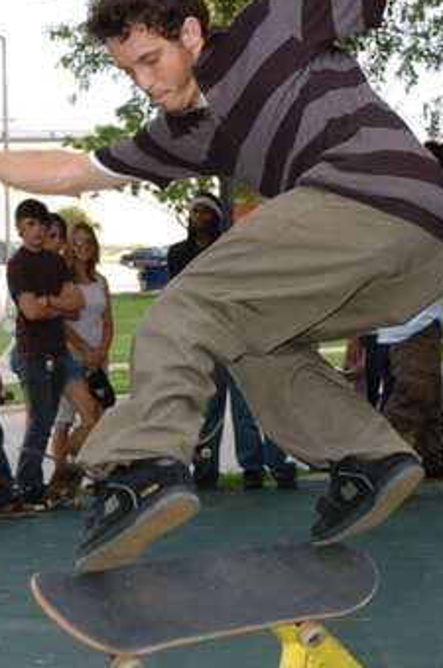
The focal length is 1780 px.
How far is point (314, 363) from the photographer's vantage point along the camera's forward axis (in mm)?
4626

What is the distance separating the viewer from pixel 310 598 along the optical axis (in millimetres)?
4292

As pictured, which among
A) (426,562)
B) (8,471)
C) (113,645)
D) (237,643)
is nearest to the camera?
(113,645)

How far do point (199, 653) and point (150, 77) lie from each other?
3.33 m

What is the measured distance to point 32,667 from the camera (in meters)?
6.97

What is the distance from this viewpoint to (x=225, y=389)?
11776mm

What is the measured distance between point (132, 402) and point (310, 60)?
93cm

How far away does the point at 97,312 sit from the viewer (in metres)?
11.9

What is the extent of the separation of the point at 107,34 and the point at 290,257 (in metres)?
0.69

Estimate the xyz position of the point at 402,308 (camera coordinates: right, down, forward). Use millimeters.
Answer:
(450, -64, 4425)

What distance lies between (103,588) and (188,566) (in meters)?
0.28

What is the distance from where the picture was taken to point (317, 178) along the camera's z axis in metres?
4.23

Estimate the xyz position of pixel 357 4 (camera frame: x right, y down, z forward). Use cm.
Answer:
(32, -78, 424)

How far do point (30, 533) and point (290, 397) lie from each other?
597 cm

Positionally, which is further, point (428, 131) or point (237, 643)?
point (428, 131)

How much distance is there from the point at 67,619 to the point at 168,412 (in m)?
0.53

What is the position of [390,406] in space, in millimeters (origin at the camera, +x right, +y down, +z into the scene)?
(1041, 448, 10939)

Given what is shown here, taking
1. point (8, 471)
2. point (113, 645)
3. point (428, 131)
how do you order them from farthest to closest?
point (428, 131) → point (8, 471) → point (113, 645)

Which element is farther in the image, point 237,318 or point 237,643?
point 237,643

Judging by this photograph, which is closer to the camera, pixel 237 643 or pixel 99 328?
pixel 237 643

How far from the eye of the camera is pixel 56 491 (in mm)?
11340

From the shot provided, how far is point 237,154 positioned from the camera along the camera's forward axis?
4.44 metres

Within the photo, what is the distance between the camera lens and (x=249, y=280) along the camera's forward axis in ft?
13.9
